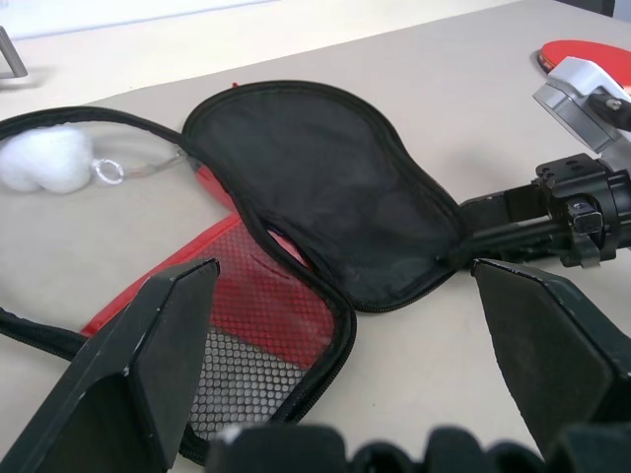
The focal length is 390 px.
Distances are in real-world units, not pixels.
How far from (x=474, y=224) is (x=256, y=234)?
148 mm

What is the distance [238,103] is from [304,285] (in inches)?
8.42

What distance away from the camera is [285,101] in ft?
1.204

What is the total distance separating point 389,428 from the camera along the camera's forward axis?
0.609ft

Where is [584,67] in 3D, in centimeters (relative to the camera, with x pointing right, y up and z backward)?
(13.8, 8.8, -19.4)

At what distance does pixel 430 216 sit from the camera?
0.278m

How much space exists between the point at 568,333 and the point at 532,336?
0.011m

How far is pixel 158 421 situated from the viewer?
2.56 inches

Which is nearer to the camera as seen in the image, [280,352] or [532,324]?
[532,324]

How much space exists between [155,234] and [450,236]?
0.199 metres

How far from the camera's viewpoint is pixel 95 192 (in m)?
0.271

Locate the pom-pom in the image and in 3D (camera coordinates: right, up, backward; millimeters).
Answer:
(46, 157), at (-177, 55, -251)

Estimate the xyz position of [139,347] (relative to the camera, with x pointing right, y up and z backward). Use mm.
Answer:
(-28, -17, -61)

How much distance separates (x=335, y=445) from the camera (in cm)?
4.8

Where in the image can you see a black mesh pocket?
(258,340)

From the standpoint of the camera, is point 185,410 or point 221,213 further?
point 221,213

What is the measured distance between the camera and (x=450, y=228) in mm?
270

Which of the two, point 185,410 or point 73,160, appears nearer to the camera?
point 185,410

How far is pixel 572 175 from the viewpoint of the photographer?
0.213 m
